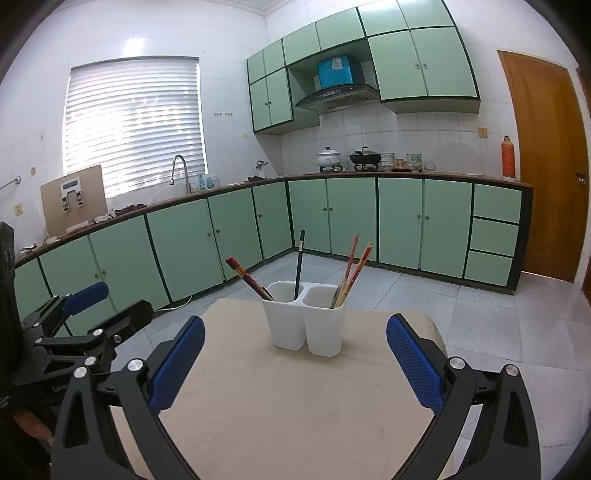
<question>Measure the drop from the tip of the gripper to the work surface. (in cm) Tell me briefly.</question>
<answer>To bring its tips level with the work surface, the hand must descend 24.9 centimeters.</answer>
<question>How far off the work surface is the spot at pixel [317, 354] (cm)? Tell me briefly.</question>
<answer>The spot at pixel [317, 354] is 0.0 centimeters above the work surface.</answer>
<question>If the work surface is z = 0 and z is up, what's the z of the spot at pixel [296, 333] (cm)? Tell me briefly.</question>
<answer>The spot at pixel [296, 333] is 4.6 centimeters above the work surface.</answer>
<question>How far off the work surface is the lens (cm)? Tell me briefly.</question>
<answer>The camera is 32.8 centimeters above the work surface.</answer>
